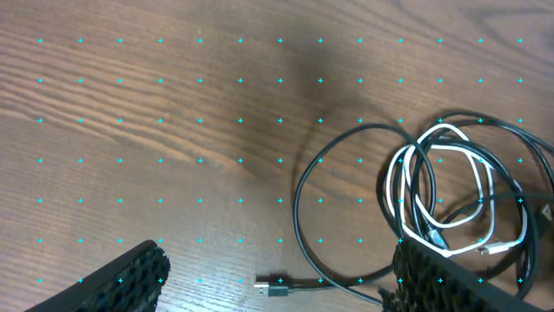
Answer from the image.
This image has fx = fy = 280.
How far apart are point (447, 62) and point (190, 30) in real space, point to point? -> 28.4 cm.
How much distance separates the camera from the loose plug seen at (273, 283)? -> 24.8 cm.
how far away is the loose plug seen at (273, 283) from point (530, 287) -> 24.5 cm.
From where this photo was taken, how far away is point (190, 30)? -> 29.3 cm.
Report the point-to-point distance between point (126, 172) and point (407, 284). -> 25.3 cm.
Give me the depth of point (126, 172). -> 26.0 cm.
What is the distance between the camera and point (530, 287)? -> 26.5 cm.
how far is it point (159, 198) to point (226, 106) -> 10.8 cm.
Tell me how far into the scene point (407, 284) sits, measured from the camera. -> 8.5 cm.
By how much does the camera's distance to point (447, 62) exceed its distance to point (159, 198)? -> 5.4 cm.
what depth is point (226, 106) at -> 28.1 cm.
